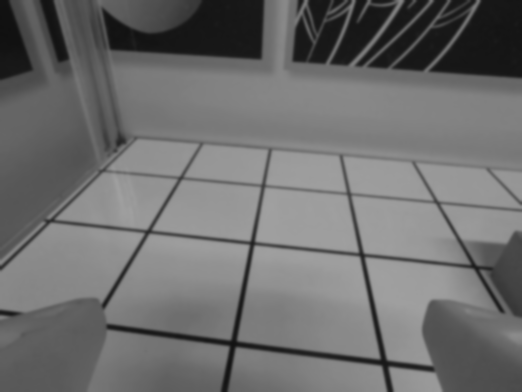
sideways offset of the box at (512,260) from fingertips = 0.199 m right
